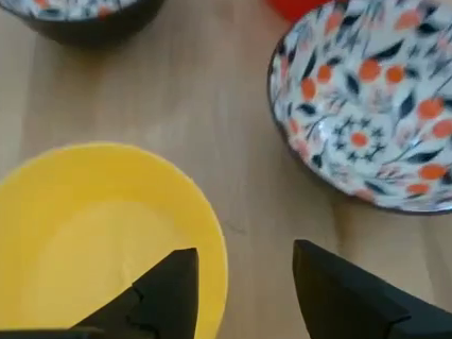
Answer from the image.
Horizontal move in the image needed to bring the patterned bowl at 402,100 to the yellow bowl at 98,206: left.
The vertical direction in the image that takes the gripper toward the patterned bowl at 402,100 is up.
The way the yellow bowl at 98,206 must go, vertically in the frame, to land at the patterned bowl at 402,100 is up.
